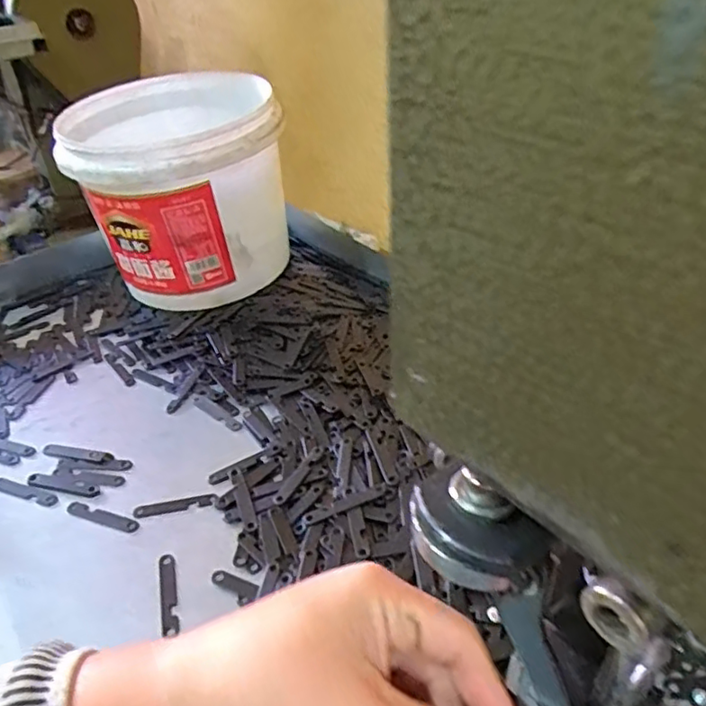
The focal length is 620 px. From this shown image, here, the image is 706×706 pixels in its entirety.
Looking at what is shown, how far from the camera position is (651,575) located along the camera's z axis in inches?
2.90

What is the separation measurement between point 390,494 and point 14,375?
32.9 cm

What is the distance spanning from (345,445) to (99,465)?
0.555 ft

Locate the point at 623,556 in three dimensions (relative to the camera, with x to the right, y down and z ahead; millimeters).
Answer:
(33, 25, 76)

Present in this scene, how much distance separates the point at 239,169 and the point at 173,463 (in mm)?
233

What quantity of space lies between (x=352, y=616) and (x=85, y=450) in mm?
276

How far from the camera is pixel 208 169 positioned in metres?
0.47

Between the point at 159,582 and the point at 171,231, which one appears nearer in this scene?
the point at 159,582

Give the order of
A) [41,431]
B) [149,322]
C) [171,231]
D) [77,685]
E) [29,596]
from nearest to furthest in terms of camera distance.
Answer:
[77,685], [29,596], [41,431], [171,231], [149,322]

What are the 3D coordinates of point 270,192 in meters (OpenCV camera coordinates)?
(-0.070, -0.137, 0.528)

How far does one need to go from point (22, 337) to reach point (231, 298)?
0.607 feet

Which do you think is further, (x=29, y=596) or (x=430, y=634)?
(x=29, y=596)

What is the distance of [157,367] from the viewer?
50.7 centimetres

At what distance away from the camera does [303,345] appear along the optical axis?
50.3 centimetres

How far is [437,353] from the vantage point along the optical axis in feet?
0.29

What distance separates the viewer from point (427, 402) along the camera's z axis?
9.5 centimetres

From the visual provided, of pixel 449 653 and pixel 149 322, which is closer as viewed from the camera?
pixel 449 653

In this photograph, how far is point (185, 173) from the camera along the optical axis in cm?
47.0

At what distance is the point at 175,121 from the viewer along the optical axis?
614mm

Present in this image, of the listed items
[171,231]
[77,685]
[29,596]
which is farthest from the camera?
[171,231]

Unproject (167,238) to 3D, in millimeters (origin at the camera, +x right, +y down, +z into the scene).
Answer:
(-151, -93, 504)

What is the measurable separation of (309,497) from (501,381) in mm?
318

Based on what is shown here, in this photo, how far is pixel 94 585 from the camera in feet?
1.15
